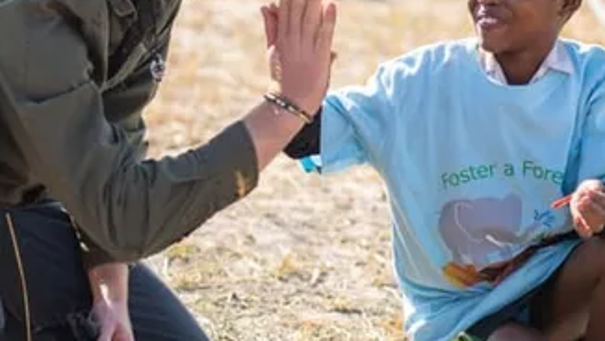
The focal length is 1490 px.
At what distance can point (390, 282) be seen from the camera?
13.3ft

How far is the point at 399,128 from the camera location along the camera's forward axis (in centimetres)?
292

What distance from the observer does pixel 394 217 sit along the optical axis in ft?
9.94

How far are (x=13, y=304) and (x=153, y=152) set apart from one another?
2117 mm

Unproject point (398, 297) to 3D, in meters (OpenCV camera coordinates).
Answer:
(0.25, 0.34, 3.95)

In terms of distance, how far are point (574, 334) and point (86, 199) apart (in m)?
1.05

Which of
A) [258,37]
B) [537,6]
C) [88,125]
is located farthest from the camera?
[258,37]

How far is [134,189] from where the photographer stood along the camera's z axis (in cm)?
246

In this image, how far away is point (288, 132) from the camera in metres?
2.57

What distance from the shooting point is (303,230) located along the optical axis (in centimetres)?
443

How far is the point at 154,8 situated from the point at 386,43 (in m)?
4.38

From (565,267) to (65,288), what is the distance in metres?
0.99

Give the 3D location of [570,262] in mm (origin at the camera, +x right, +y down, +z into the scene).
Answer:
(511, 175, 2836)

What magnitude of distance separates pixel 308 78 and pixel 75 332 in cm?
82

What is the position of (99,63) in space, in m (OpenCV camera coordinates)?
(-0.36, -0.19, 2.60)

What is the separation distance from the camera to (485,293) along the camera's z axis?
2956 mm

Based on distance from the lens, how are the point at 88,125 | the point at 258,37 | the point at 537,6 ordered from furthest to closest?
the point at 258,37, the point at 537,6, the point at 88,125

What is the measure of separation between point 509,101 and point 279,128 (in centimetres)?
55

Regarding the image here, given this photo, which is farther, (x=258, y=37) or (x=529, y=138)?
(x=258, y=37)

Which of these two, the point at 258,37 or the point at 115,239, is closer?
the point at 115,239

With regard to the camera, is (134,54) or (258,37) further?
(258,37)

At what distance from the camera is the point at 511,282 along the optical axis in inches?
114

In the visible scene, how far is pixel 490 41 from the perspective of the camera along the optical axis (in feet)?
9.47
